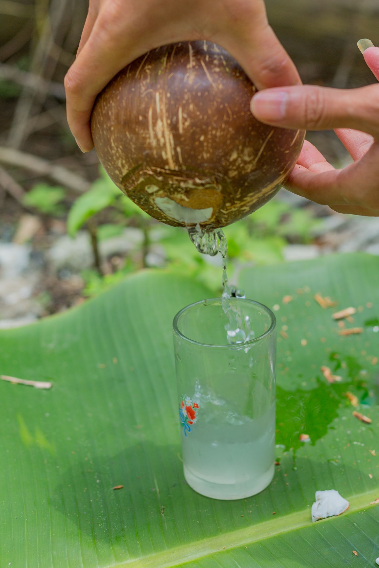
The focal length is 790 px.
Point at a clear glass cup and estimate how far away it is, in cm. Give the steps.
Location: (226, 398)
Edges: (219, 299), (231, 499)
Apparent span = √((231 − 219)² + (499 − 299)²) = 200 px
Physical span ≈ 12.8 cm
Depth = focal length × physical span ÷ apparent span = 790 × 12.8 ÷ 200 = 50.6 cm
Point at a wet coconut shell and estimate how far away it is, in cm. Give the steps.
Location: (190, 138)
Edges: (109, 83), (273, 194)
Apparent span = √((273 − 109)² + (194 − 83)²) = 198 px
Physical span ≈ 10.3 cm
Depth = focal length × physical span ÷ apparent span = 790 × 10.3 ÷ 198 = 41.1 cm
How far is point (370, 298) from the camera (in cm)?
68.3
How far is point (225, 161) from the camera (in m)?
0.410
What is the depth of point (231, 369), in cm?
49.5
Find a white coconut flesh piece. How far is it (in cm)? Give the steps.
Location: (183, 211)
Edges: (156, 203), (209, 218)
Apparent span = √((209 − 156)² + (218 − 203)²) = 55 px
Physical span ≈ 3.1 cm
Depth = focal length × physical span ÷ apparent span = 790 × 3.1 ÷ 55 = 44.5 cm
